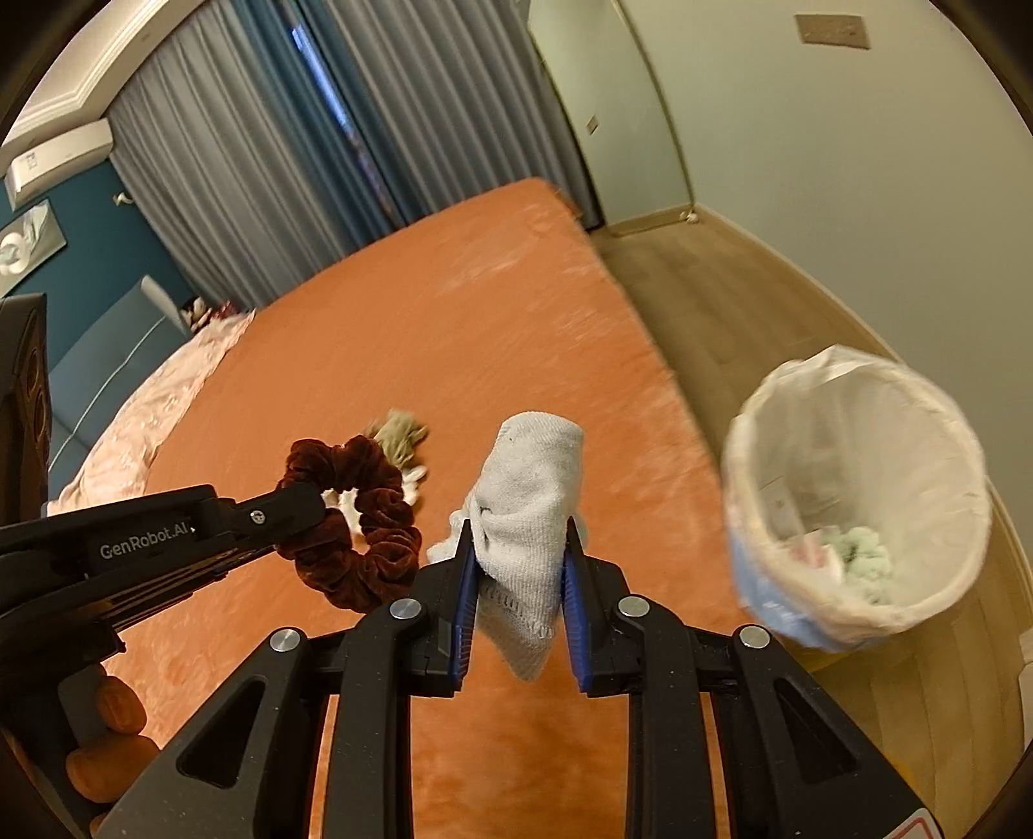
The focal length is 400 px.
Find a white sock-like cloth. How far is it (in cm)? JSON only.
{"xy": [518, 508], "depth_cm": 11.5}
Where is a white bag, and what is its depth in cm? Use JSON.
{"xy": [830, 426], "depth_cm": 31.1}
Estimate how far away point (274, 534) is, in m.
0.116
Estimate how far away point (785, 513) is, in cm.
37.2
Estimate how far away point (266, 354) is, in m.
1.001
